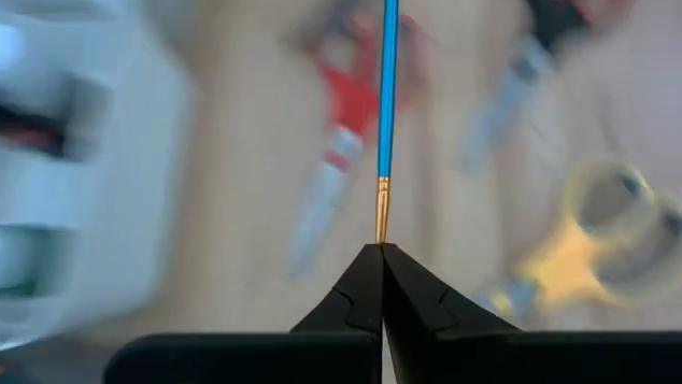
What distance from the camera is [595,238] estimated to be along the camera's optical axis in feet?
0.645

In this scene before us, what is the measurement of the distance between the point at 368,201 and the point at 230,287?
0.333 feet

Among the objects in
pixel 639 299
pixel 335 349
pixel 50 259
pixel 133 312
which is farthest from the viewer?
pixel 133 312

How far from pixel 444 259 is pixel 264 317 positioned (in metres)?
0.114

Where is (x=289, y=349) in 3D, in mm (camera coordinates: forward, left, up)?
(35, 5, -16)

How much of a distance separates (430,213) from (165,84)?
0.636 ft

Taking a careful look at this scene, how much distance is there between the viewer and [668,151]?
20.6 cm

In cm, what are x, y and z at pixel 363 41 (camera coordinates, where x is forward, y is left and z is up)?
(24.7, -1.6, 10.7)

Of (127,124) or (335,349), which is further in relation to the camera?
(127,124)

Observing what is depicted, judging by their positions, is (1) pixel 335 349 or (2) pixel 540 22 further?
(2) pixel 540 22

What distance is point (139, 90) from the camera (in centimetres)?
20.6

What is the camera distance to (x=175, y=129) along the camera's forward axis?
0.247m

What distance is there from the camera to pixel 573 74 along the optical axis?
0.739 feet

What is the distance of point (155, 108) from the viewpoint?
22.2cm

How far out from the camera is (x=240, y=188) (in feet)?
0.764

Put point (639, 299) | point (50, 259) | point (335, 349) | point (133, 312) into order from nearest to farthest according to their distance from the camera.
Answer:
point (335, 349) → point (50, 259) → point (639, 299) → point (133, 312)

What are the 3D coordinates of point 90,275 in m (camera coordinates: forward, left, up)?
(0.171, 0.124, -0.042)

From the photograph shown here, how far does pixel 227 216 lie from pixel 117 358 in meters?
0.200

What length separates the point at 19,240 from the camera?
0.158 meters

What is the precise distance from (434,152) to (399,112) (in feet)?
0.117

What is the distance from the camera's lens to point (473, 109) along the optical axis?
227 mm

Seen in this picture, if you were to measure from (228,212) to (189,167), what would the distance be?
0.045 m

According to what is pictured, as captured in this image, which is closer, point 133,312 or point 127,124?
point 127,124
